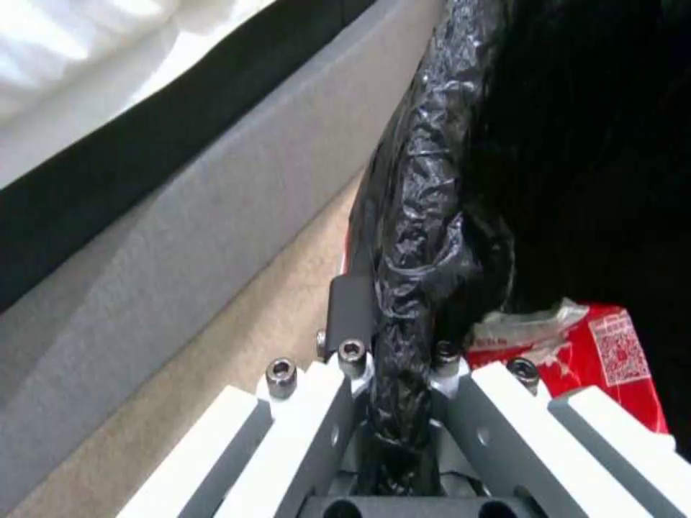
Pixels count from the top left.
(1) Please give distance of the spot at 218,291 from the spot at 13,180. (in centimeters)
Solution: 26.0 centimetres
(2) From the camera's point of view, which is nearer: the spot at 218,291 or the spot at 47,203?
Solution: The spot at 47,203
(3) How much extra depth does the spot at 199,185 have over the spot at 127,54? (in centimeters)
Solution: 14.3 centimetres
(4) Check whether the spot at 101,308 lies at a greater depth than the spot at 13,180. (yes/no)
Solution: Yes
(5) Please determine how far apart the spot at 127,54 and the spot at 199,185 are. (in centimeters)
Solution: 15.2 centimetres
